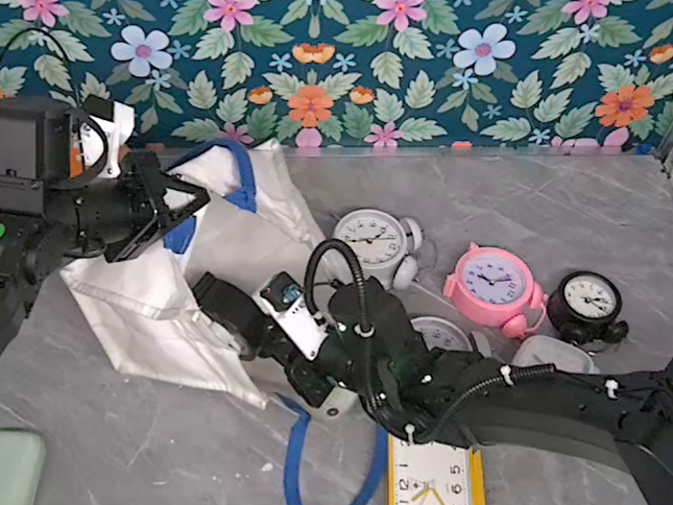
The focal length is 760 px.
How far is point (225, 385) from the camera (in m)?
0.811
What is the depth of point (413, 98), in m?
1.189
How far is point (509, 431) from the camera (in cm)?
61.9
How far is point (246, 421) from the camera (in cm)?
95.5
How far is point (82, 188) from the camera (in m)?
0.642
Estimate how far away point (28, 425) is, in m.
0.950
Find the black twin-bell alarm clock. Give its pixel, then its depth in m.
(580, 308), 1.007 m
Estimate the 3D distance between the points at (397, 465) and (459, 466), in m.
0.073
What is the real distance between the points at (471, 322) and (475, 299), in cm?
3.7
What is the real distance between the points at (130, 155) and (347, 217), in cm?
48.9
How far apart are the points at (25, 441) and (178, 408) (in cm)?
18.7
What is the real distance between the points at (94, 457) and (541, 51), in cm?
83.8
